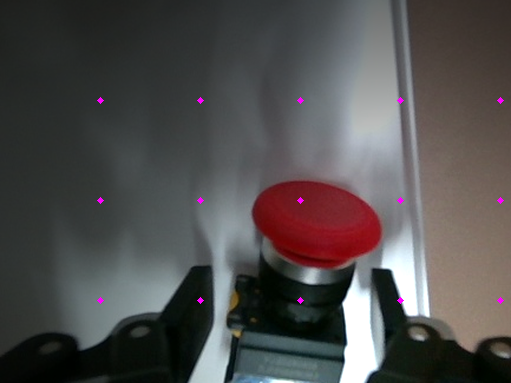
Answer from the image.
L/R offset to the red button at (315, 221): right: 8 mm
